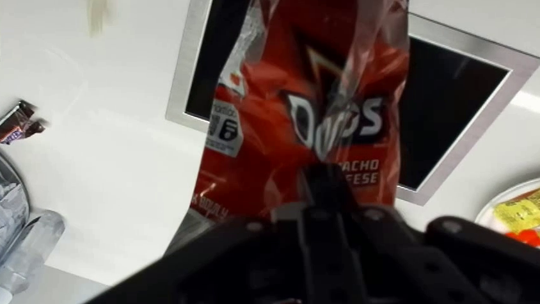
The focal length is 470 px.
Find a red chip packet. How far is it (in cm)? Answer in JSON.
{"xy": [315, 70], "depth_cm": 15.7}
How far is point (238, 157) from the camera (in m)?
0.175
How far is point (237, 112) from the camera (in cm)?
17.3
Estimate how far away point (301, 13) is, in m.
0.158
